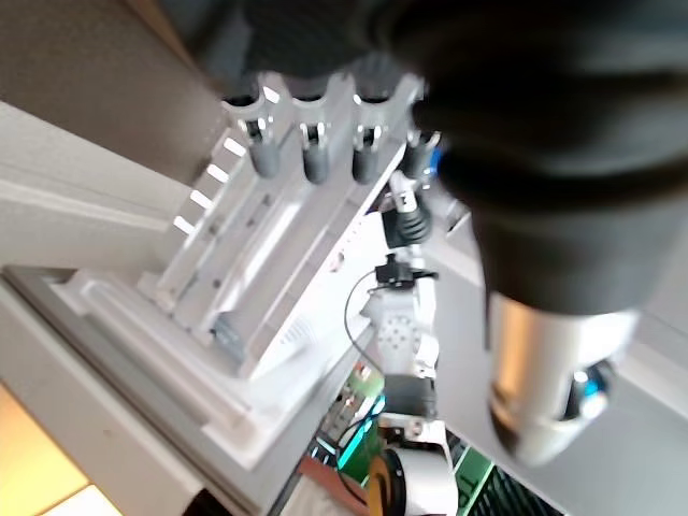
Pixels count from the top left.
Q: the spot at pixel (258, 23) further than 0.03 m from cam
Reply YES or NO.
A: YES.
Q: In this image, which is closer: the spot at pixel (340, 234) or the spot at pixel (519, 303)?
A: The spot at pixel (519, 303).
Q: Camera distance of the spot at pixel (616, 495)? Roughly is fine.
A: Approx. 0.83 m.
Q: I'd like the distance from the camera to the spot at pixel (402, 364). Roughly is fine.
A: Approx. 0.36 m.
